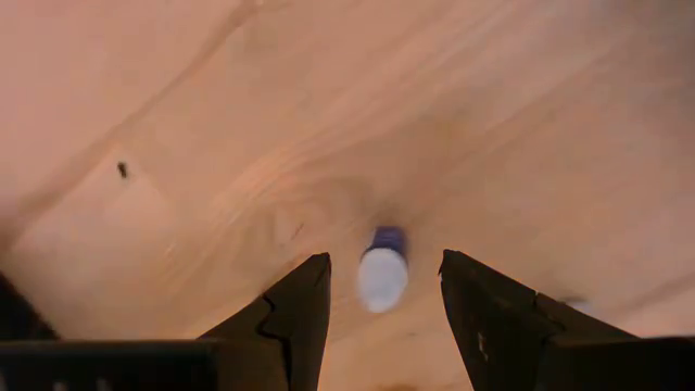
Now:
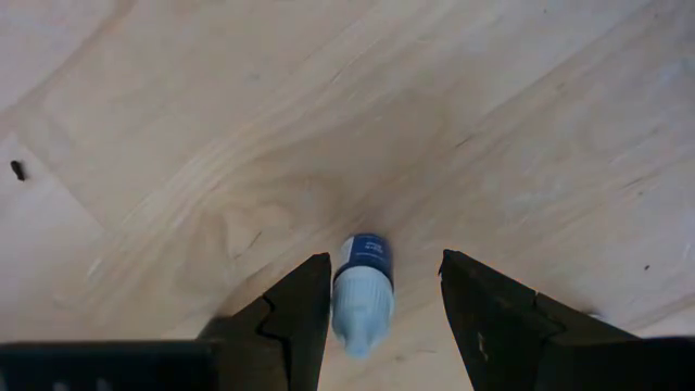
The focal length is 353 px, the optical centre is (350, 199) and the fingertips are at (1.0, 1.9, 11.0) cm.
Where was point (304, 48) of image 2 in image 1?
[344, 82]
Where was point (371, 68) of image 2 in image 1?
[396, 97]
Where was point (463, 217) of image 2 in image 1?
[468, 214]
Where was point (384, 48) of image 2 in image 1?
[406, 82]
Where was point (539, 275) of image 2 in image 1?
[535, 265]
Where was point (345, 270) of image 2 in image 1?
[368, 257]
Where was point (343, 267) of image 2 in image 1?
[366, 254]
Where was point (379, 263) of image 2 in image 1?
[398, 251]
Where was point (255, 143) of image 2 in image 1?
[301, 155]
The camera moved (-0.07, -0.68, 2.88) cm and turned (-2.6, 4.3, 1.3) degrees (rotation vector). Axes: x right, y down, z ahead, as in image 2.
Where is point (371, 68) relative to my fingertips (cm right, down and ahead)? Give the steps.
Same point in image 1: (396, 97)
Lens distortion: small
Without the rotation = (396, 97) rotated by (2.6, -4.3, -1.3) degrees = (367, 79)
Shift in y = 79 - 68 = 11 px
Pixels from centre = 79 - 199 = -120 px
Depth = (focal length * move down - pixels from centre * move ahead) / shift = (353 * (-0.68) - (-120) * 2.88) / 11 = (-240.04 - (-345.6)) / 11 = 105.56 / 11 = 9.6 cm
Right of the camera = (x - centre x) * depth / focal length = (371 - 350) * 9.6 / 353 = 0.6 cm
Down from the camera = (y - centre y) * depth / focal length = (68 - 199) * 9.6 / 353 = -3.6 cm
From the fingertips = (right, down, depth) - fingertips = (0.6, -3.6, 9.6) - (1.0, 1.9, 11.0) = (-0.4, -5.5, -1.4) cm
Between the fingers? no
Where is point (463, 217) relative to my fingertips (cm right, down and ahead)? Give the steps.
Same point in image 1: (468, 214)
Lens distortion: small
Without the rotation = (468, 214) rotated by (2.6, -4.3, -1.3) degrees = (439, 195)
Shift in x = 439 - 463 = -24 px
Pixels from centre = 439 - 350 = 89 px
Depth = (focal length * move right - pixels from centre * move ahead) / shift = (353 * (-0.07) - 89 * 2.88) / (-24) = (-24.71 - 256.32) / (-24) = -281.03 / (-24) = 11.7 cm
Right of the camera = (x - centre x) * depth / focal length = (463 - 350) * 11.7 / 353 = 3.7 cm
Down from the camera = (y - centre y) * depth / focal length = (217 - 199) * 11.7 / 353 = 0.6 cm
From the fingertips = (right, down, depth) - fingertips = (3.7, 0.6, 11.7) - (1.0, 1.9, 11.0) = (2.7, -1.3, 0.7) cm
Between the fingers? maybe
